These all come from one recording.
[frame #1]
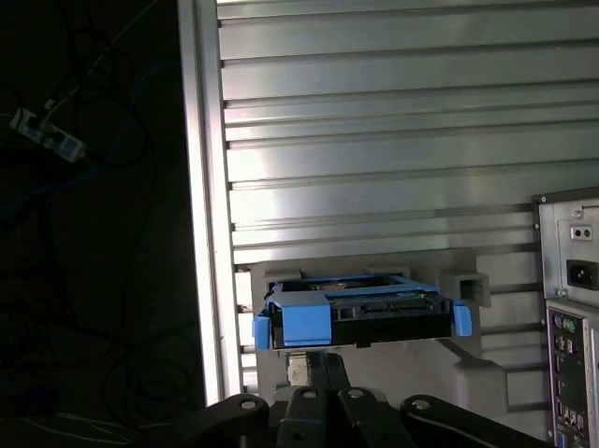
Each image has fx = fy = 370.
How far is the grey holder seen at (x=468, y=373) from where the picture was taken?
approx. 8.5 inches
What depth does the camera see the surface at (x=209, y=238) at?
approx. 14.1 inches
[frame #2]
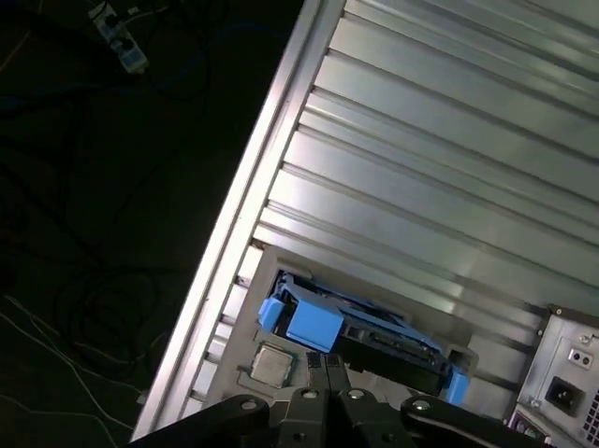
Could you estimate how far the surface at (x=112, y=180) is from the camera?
approx. 45.7 inches
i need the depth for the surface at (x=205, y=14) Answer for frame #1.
approx. 14.0 inches
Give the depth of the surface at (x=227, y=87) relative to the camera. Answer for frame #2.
approx. 46.2 inches
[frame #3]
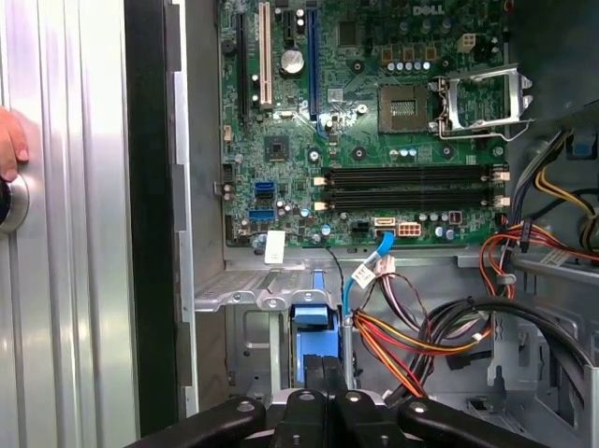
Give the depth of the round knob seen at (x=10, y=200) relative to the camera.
approx. 13.4 inches
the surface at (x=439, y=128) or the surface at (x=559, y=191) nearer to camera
the surface at (x=559, y=191)
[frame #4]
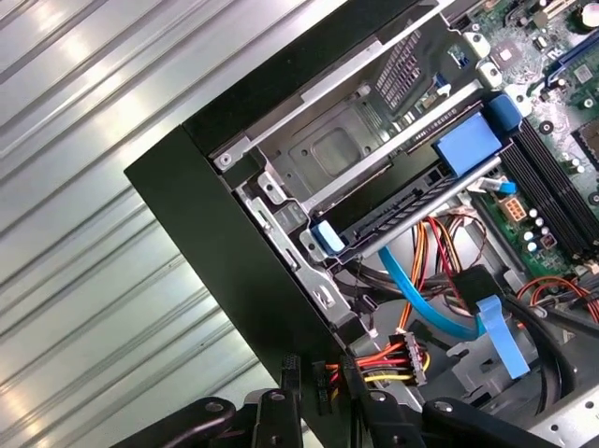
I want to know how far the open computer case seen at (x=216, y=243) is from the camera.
approx. 6.7 inches
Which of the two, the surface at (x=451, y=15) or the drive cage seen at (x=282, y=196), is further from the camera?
the surface at (x=451, y=15)
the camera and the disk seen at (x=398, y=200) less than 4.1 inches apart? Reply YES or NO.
NO
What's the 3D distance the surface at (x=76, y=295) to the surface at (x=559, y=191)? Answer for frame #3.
approx. 16.8 inches
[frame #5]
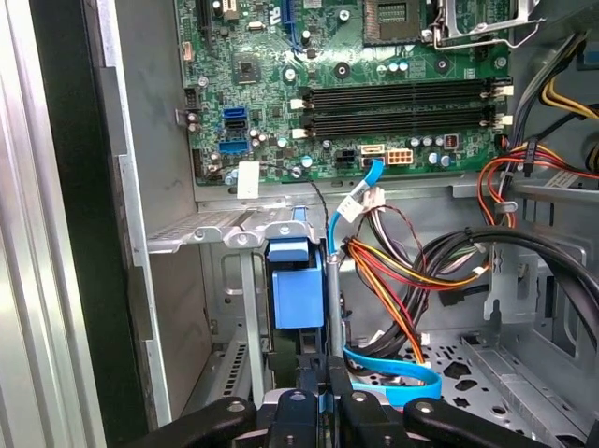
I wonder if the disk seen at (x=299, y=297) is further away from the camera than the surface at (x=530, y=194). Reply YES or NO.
NO
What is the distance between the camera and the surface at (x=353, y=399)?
approx. 4.2 inches
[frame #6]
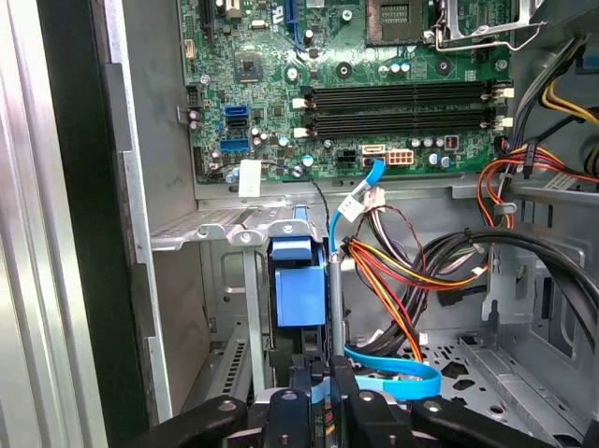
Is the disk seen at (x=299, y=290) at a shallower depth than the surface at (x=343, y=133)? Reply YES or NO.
YES
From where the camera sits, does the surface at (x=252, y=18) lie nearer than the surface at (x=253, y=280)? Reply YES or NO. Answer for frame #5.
NO
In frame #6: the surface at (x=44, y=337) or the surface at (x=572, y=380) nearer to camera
the surface at (x=44, y=337)
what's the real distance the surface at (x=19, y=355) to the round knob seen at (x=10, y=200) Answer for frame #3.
approx. 6.0 inches
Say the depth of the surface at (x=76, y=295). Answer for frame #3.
approx. 14.0 inches
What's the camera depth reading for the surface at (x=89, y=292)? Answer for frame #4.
approx. 13.9 inches
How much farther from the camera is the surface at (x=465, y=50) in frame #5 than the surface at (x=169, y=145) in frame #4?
4.1 inches
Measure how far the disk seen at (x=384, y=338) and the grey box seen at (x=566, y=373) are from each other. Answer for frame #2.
approx. 9.4 inches
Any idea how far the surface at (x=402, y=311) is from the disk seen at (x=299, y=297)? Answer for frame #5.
approx. 4.6 inches
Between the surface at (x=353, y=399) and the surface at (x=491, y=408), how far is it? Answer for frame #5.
approx. 7.3 inches
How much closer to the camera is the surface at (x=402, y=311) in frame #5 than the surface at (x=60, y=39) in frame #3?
3.8 inches
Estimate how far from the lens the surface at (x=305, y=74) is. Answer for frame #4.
approx. 6.6 inches
